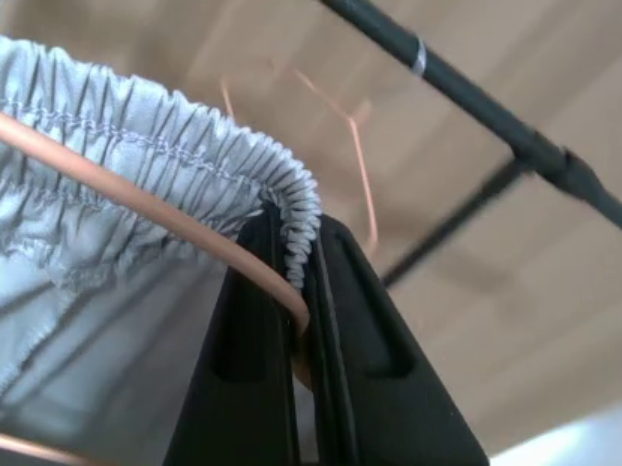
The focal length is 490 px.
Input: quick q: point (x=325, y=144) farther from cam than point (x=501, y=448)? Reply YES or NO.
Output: NO
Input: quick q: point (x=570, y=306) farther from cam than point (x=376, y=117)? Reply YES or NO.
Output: YES
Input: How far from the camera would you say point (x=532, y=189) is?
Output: Looking through the camera, point (x=532, y=189) is about 31.6 in away.
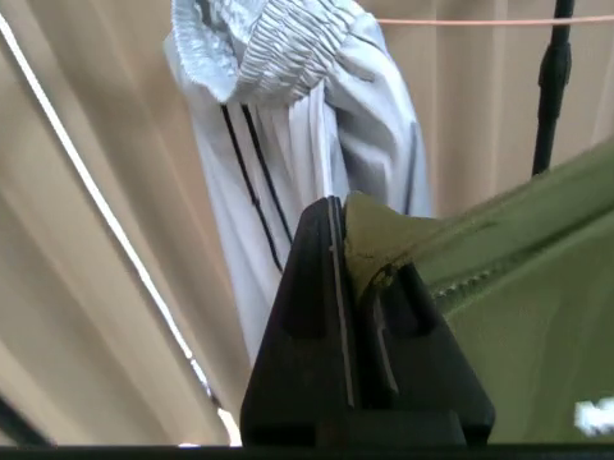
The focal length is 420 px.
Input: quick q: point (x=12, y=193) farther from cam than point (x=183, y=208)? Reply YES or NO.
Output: NO
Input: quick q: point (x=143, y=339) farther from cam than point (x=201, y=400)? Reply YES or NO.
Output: NO
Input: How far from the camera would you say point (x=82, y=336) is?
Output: Looking through the camera, point (x=82, y=336) is about 27.0 in away.
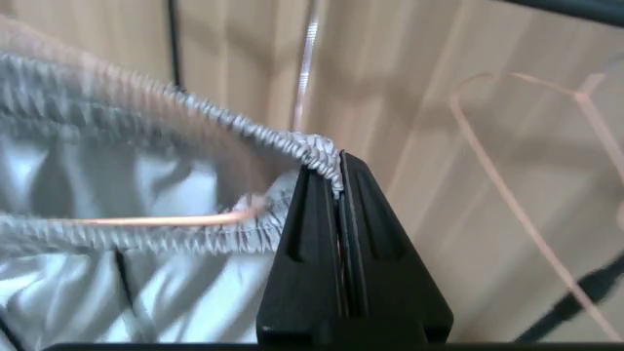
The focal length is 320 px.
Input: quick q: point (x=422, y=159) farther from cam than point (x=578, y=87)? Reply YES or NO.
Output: YES
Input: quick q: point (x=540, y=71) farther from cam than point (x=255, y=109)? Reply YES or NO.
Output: NO
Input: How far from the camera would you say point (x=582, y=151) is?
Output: Looking through the camera, point (x=582, y=151) is about 22.6 in away.
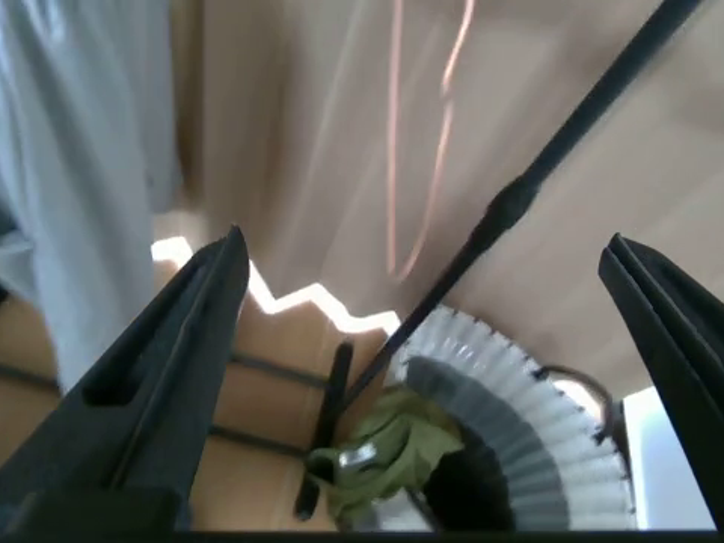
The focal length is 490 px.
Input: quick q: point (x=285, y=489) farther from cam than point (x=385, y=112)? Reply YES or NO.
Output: YES
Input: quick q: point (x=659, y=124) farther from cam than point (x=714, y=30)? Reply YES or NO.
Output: YES
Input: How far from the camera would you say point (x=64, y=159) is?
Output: Looking through the camera, point (x=64, y=159) is about 14.6 in away.
